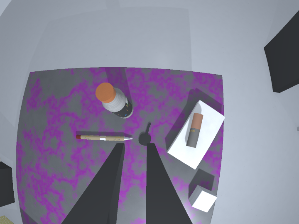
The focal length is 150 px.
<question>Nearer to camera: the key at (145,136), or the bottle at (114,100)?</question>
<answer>The bottle</answer>
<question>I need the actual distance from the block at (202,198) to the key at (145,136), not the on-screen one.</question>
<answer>18.9 cm</answer>
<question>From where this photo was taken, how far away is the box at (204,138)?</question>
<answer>29.9 cm</answer>
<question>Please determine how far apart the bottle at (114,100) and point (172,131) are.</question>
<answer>16.3 cm</answer>
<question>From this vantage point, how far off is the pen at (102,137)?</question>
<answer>33.0 cm</answer>
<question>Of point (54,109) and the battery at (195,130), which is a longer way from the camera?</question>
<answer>Point (54,109)</answer>
